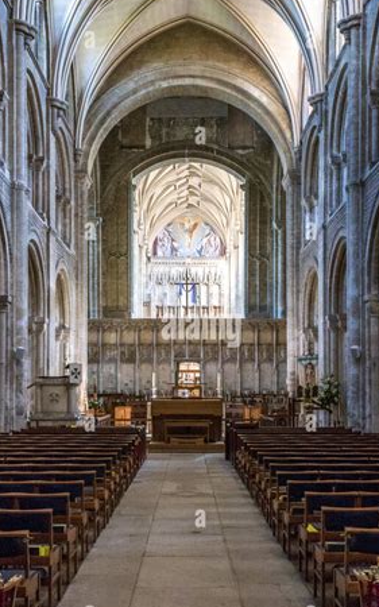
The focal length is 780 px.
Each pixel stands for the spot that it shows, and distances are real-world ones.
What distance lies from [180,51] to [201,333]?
14.1 meters

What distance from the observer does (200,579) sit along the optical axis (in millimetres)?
7589

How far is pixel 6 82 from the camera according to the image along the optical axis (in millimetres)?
22827

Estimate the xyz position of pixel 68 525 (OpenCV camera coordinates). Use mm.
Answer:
(-1152, 2102, 7231)

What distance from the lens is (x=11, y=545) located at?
5489mm

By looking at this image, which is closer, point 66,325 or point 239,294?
point 66,325

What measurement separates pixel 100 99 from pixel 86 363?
42.5 ft

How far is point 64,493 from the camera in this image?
7.71m

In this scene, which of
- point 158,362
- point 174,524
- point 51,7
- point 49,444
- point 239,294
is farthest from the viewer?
point 239,294

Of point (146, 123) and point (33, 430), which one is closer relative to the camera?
point (33, 430)

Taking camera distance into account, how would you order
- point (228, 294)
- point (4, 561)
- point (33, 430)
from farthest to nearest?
point (228, 294), point (33, 430), point (4, 561)

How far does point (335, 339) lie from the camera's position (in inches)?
1099

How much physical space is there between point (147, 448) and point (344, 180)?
11097 millimetres

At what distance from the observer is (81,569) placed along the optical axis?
812 centimetres

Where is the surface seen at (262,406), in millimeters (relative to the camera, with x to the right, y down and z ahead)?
(3320, 4706, 35042)

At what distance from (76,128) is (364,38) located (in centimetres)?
1663

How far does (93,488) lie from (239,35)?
31585 millimetres

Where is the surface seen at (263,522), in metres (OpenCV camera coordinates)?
(1.08, 3.19, 11.06)

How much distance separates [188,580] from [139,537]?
2459 mm

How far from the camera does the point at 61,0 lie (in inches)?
1175

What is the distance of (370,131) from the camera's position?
2273 cm

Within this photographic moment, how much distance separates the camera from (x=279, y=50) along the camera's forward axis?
35398 millimetres

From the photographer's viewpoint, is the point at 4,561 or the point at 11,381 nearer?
the point at 4,561
